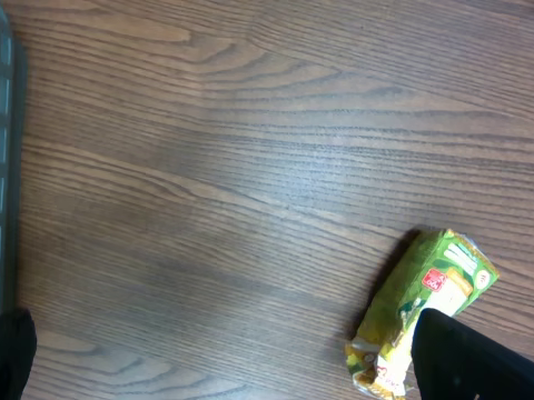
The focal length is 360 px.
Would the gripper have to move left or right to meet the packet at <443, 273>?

Right

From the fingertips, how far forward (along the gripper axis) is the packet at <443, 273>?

Approximately 143 mm

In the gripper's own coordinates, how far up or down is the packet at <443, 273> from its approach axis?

92 mm down

